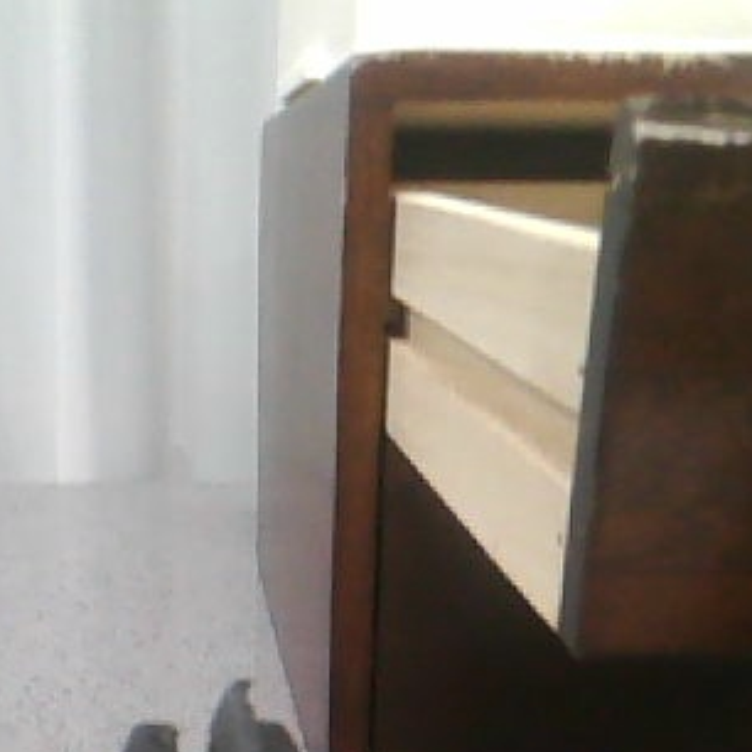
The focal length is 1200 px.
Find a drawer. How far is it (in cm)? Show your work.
Location: (689, 382)
Endpoints: (691, 106), (691, 652)
Span in the image = 652 - 106 = 546 px
Physical span ≈ 7.9 cm
Distance = focal length * physical span / span in the image = 1200 * 7.9 / 546 = 17.4 cm
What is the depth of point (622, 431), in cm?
17.5
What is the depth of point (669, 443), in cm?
17.6
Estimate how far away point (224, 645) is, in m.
0.497
